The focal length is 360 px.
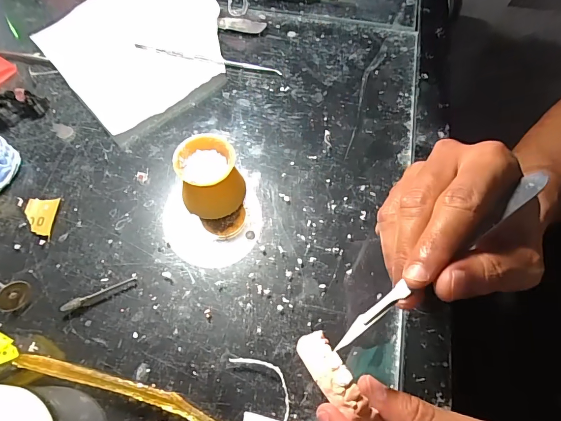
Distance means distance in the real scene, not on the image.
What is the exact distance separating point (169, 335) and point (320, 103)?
0.240 metres

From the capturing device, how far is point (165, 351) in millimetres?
241

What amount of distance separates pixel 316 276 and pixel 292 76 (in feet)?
0.674

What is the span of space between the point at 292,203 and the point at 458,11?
1.685m

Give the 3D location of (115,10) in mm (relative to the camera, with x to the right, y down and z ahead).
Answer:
(-175, -212, 382)

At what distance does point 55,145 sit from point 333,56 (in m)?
0.280

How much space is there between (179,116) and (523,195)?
0.278 metres

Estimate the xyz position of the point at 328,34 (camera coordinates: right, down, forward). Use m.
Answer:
(0.051, -0.188, 0.386)

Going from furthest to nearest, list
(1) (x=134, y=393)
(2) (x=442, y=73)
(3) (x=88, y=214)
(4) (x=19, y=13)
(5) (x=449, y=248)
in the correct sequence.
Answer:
(4) (x=19, y=13) → (2) (x=442, y=73) → (3) (x=88, y=214) → (1) (x=134, y=393) → (5) (x=449, y=248)

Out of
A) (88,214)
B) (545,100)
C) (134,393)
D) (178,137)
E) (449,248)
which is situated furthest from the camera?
(545,100)

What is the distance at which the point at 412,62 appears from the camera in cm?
36.8

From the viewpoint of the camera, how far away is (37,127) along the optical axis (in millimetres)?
331

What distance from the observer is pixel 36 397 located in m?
0.224

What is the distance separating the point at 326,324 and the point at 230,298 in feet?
0.229

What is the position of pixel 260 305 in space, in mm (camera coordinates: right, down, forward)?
(-14, 67, 255)

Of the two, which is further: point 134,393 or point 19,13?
point 19,13

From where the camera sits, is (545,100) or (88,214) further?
(545,100)

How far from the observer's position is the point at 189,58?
0.369 metres

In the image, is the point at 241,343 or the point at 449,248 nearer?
the point at 449,248

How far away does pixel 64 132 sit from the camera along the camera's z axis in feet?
1.077

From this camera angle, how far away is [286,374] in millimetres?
234

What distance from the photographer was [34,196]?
297mm

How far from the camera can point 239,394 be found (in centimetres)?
22.8
